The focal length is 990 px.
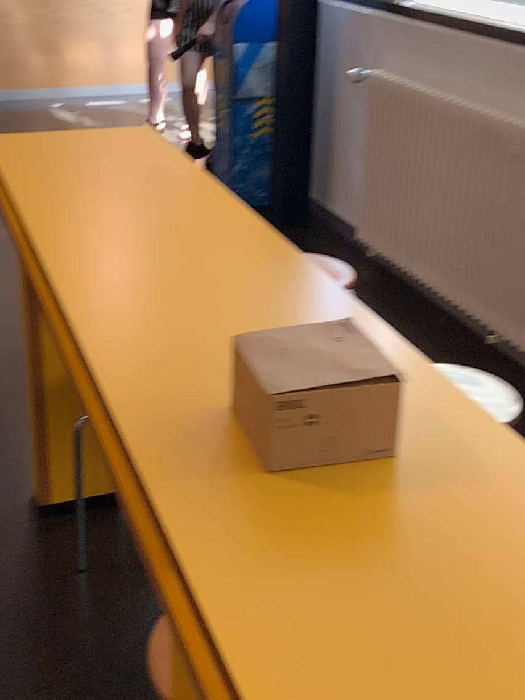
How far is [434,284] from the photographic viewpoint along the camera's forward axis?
3.92m

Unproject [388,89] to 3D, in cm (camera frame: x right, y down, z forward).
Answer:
(51, -106, 397)

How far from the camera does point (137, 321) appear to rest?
1604 millimetres

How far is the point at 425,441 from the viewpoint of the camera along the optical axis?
1.30m

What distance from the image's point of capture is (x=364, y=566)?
1.06 metres

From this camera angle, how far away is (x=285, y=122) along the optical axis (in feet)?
15.3

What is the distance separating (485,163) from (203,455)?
2.46 metres

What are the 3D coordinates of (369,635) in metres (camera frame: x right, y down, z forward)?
(0.10, 0.27, 0.97)

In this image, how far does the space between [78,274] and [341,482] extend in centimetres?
78

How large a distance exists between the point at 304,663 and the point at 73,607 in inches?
58.6

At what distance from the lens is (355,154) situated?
443cm

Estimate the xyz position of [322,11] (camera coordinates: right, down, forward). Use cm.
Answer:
(28, -157, 450)

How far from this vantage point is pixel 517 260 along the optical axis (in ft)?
11.0

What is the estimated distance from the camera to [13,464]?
2848mm

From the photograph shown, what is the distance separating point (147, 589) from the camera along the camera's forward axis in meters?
2.33

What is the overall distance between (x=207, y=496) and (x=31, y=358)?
150cm

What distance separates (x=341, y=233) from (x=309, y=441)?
131 inches
